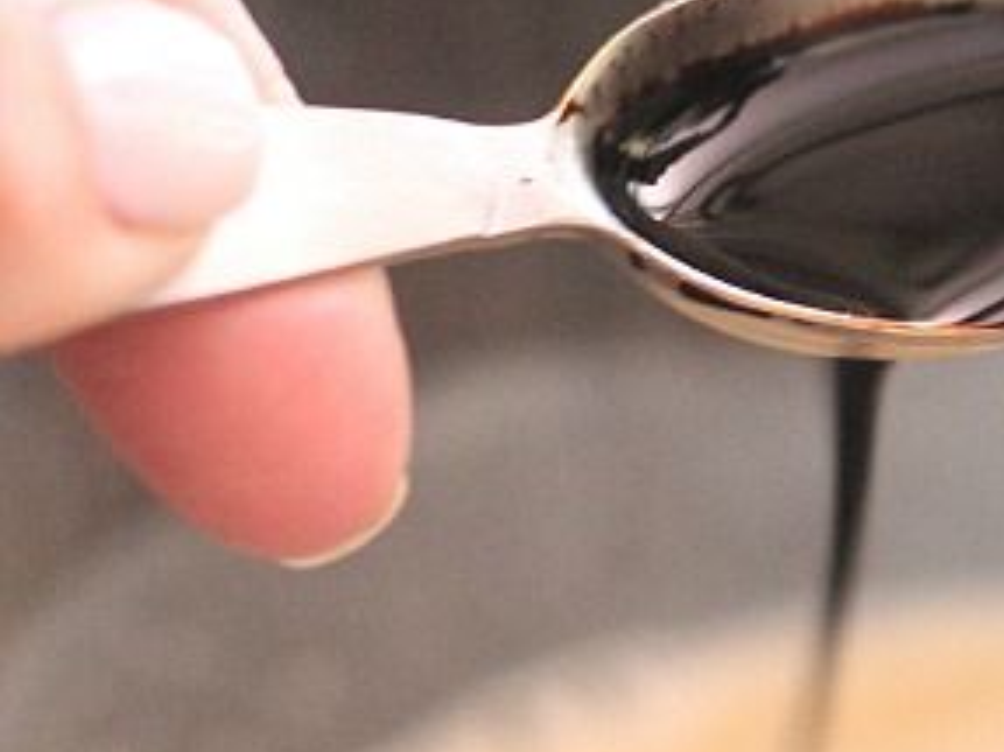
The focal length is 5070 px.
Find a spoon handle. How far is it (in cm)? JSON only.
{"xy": [379, 197], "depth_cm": 27.1}
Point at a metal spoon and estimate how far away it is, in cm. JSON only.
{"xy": [830, 145], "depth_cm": 29.3}
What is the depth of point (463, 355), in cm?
40.9
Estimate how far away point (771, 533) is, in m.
0.439
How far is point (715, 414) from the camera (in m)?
0.433
